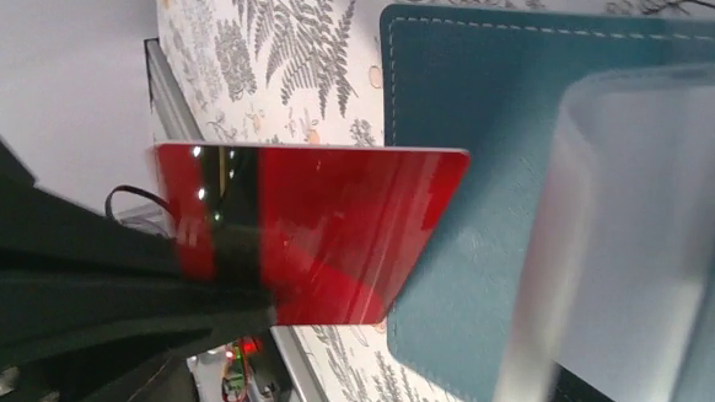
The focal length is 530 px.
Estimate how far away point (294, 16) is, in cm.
23.6
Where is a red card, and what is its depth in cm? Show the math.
Position in the image: (304, 218)
Edge pixels: (175, 233), (427, 238)
Size in pixels = √((427 − 175)² + (238 − 233)²) = 252 px
True size ≈ 5.4 cm
Distance = focal length × true size ÷ size in pixels = 530 × 5.4 ÷ 252 = 11.4 cm
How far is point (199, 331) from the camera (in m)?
0.14
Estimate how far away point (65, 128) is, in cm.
61.6
